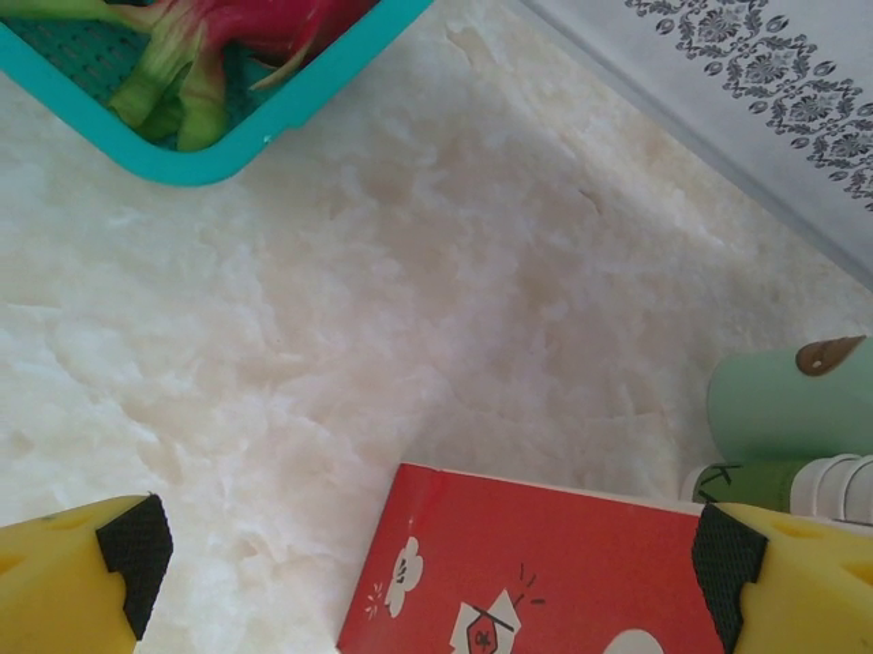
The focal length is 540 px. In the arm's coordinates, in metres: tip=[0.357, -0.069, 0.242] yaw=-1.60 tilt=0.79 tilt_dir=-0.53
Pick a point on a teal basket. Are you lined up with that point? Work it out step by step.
Teal basket: at (71, 64)
Where the gripper would land, going straight down: (246, 473)
Error right in the picture ≈ -0.110 m
Error up in the picture ≈ 0.216 m
Picture right, in the arm's axes = (cos(yaw), sin(yaw)) = (cos(-1.60), sin(-1.60)) = (-0.029, -1.000)
Picture up, in the arm's axes = (-sin(yaw), cos(yaw)) = (1.000, -0.029)
Move = error right * picture right + error up * picture up = -0.110 * (-0.029, -1.000) + 0.216 * (1.000, -0.029) = (0.219, 0.104) m
Goal = tip + move = (0.357, -0.069) + (0.219, 0.104) = (0.576, 0.035) m
Length of the move = sqrt(0.219^2 + 0.104^2) = 0.242 m
Lined up (within 0.02 m)? 0.242 >= 0.02, so no
